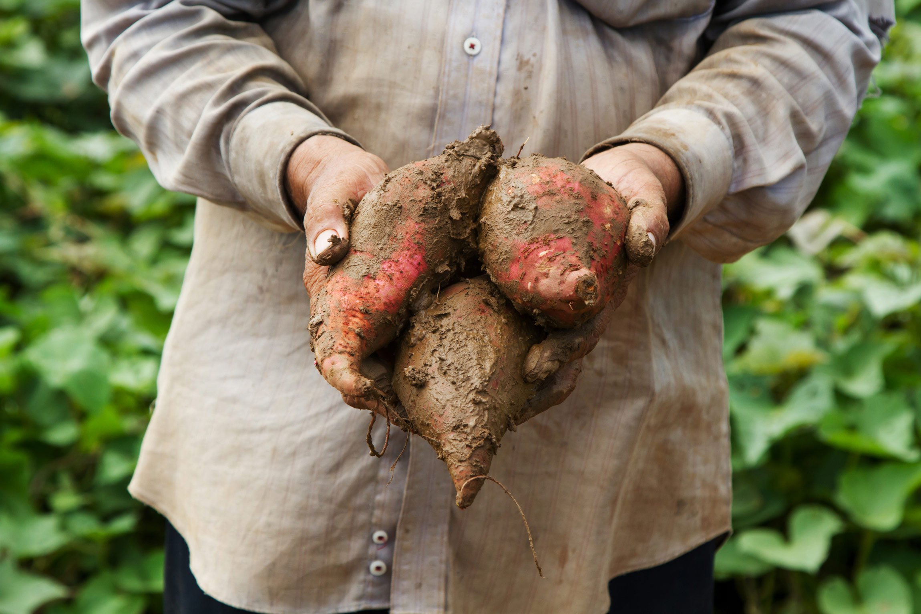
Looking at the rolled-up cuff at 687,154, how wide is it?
about 6.9 centimetres
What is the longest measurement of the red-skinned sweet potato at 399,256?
about 17.1 centimetres
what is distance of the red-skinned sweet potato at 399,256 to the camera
about 75.6 centimetres
